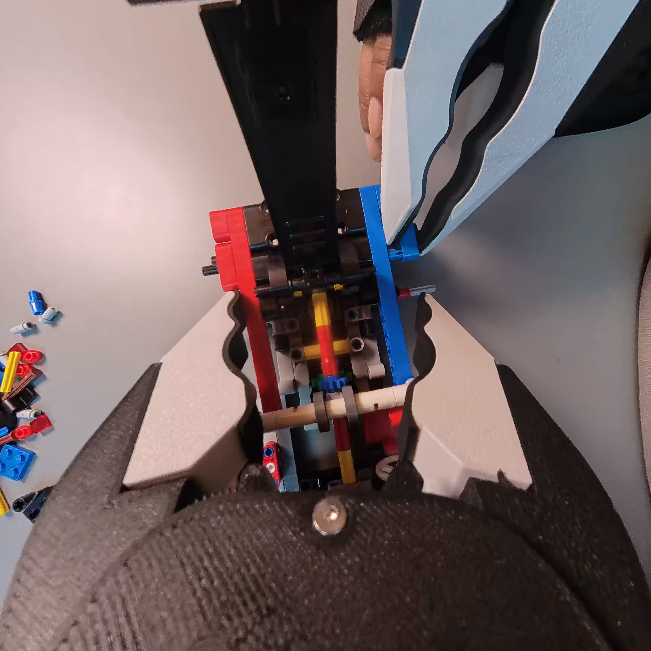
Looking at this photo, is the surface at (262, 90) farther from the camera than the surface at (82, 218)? No
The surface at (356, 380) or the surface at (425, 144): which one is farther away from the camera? The surface at (356, 380)
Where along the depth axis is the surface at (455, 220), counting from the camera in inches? ~4.7 inches
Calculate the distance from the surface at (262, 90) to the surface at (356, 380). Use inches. ~4.7 inches
